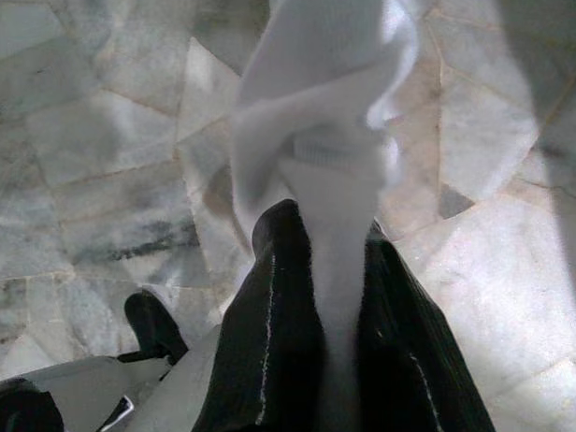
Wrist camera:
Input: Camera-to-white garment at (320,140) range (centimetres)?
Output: approximately 8.6 cm
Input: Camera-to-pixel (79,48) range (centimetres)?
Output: approximately 73.0 cm
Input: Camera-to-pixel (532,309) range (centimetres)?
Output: approximately 59.7 cm
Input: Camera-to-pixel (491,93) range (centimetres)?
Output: approximately 59.7 cm
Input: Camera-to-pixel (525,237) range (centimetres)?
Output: approximately 59.6 cm
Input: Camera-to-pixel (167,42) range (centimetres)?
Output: approximately 69.6 cm
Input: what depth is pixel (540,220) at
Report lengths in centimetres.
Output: approximately 59.1 cm
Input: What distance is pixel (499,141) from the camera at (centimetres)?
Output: approximately 59.7 cm
